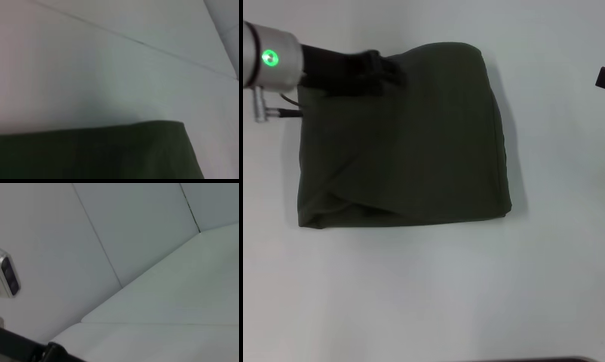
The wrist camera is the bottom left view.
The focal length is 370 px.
the point at (x=195, y=330) z distance from camera: 641 mm
the white panelled wall near (x=131, y=198) z distance from camera: 1199 mm
the point at (x=72, y=185) z distance from camera: 1080 mm
the point at (x=148, y=297) z distance from camera: 926 mm
the point at (x=107, y=265) z distance from camera: 1129 mm
the point at (x=26, y=276) z distance from camera: 974 mm
est. distance the point at (x=26, y=276) to the white panelled wall near (x=131, y=198): 433 mm
